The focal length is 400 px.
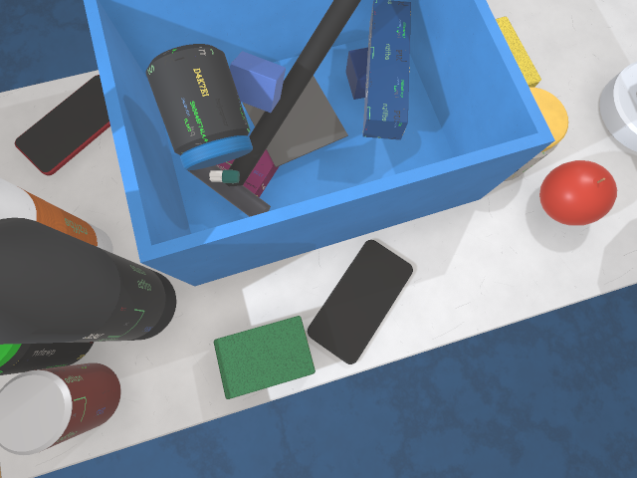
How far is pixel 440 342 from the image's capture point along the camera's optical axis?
0.499 metres

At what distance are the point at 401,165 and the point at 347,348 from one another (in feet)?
0.843

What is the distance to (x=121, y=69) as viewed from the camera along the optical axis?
0.423 meters

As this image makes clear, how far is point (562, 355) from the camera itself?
3.867 ft

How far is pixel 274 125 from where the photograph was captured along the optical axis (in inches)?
18.23

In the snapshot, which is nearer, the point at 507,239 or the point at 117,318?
the point at 117,318

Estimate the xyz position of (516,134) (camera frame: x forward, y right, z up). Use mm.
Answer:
(414, 207, 109)

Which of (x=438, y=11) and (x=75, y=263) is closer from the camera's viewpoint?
(x=75, y=263)

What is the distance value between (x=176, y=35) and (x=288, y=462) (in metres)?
1.059

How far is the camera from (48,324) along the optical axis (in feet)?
0.892

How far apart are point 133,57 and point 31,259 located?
344 millimetres

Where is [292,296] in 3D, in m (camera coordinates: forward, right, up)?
(0.507, -0.034, -0.073)

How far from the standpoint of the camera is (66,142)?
21.22 inches

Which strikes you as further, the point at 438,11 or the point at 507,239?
the point at 507,239

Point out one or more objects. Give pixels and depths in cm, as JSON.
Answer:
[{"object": "block", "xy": [258, 81], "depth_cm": 40.9}, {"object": "phone", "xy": [66, 128], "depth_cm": 54.4}, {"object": "can", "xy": [56, 405], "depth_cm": 36.8}, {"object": "sponge", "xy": [264, 357], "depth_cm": 45.0}]

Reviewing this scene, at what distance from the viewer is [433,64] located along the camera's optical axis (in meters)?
0.536

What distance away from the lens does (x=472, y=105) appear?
1.560 ft

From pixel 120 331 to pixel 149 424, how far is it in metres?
0.152
